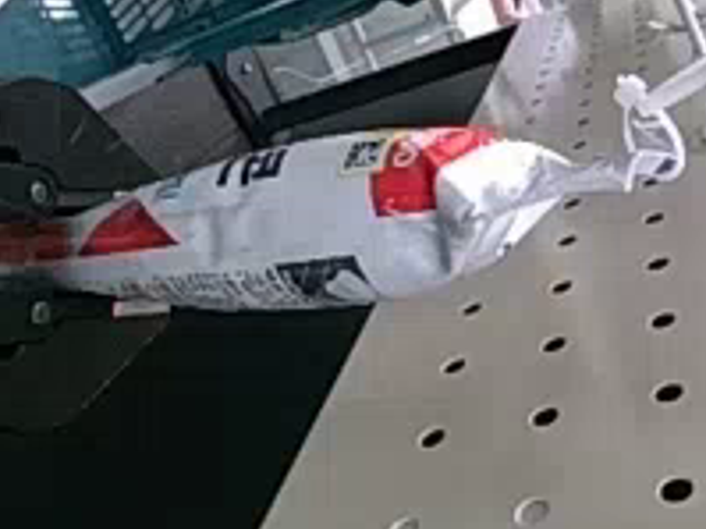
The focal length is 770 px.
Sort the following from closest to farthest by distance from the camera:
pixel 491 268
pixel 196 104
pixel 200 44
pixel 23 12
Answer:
pixel 491 268, pixel 200 44, pixel 23 12, pixel 196 104

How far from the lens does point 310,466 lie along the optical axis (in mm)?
201

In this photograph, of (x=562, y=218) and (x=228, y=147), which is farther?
(x=228, y=147)

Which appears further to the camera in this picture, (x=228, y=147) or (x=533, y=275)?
(x=228, y=147)

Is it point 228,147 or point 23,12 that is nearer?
point 23,12

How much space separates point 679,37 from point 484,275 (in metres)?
0.243

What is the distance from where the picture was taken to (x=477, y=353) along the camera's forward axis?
0.694 feet

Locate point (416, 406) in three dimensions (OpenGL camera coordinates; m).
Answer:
(0.017, -0.037, -0.203)

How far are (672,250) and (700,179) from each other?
0.046 metres

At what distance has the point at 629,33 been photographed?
0.454m

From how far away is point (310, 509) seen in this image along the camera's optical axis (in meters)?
0.186

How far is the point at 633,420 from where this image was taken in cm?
16.0

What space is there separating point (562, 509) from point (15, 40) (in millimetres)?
477

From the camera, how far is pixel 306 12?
374 millimetres

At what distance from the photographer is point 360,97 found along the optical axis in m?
0.725

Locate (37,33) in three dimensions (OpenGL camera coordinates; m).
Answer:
(-0.200, 0.150, -0.531)

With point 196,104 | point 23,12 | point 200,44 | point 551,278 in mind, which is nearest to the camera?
point 551,278

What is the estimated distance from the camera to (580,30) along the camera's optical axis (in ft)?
1.691

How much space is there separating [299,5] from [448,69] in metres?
0.332

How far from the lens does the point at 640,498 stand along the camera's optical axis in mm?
141

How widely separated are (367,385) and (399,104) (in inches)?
19.53

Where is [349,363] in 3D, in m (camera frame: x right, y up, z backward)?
(0.000, -0.030, -0.239)

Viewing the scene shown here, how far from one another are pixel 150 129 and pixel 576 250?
44.8 cm
